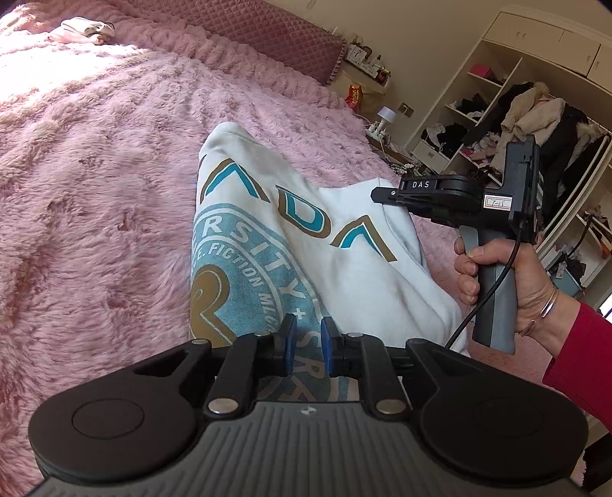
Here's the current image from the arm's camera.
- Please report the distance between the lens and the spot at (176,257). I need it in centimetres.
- Approximately 18.5 centimetres
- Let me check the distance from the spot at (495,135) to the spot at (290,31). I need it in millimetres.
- Approximately 1853 millimetres
